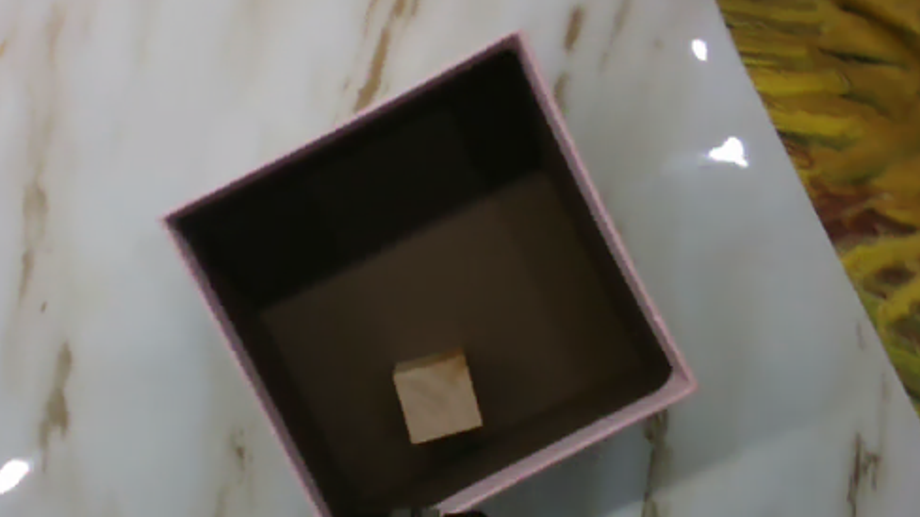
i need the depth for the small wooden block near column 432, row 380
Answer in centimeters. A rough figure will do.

34 cm.

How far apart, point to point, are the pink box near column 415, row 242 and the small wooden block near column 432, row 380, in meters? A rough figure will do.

0.06 m.

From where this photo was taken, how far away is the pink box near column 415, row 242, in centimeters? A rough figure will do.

37 cm.

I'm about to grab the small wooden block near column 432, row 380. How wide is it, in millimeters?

29 mm.

